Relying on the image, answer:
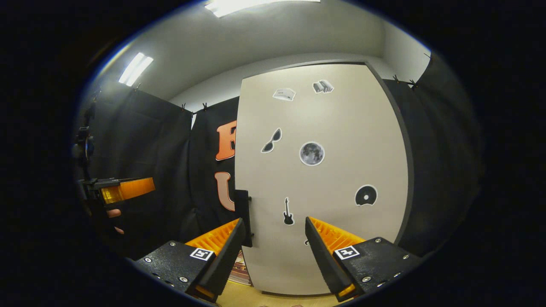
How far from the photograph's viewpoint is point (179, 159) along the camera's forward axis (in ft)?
2.484

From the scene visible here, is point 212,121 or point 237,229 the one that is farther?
point 212,121

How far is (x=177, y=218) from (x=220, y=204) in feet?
1.131

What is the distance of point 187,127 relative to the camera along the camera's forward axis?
33.10 inches

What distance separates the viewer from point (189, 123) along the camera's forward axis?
2.819 ft

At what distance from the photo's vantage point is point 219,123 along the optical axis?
813 millimetres

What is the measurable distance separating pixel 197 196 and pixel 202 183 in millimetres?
124

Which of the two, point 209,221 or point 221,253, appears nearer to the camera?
point 221,253

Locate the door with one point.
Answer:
(324, 179)

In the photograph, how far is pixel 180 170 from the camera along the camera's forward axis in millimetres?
749

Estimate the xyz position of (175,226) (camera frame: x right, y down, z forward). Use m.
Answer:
(-0.657, 0.529, 0.625)

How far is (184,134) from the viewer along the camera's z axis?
31.54 inches

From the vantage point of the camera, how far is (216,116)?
83.2 cm

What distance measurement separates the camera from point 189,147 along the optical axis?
0.824 metres

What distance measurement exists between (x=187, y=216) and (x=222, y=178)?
1.424ft

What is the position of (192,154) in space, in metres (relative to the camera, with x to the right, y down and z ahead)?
(-0.553, -0.018, 0.812)

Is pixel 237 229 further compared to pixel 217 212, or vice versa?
pixel 217 212

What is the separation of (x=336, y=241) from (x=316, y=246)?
0.060 feet
